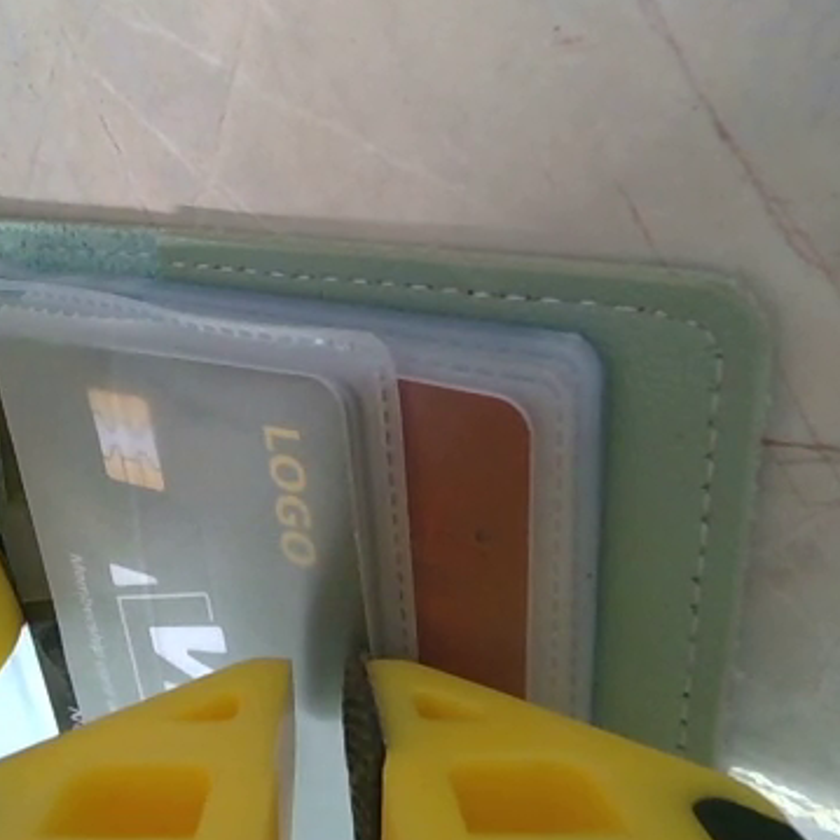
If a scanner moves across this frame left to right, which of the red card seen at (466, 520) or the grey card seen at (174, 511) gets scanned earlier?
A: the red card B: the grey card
B
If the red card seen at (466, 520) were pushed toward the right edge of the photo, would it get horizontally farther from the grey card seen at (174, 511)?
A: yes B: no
A
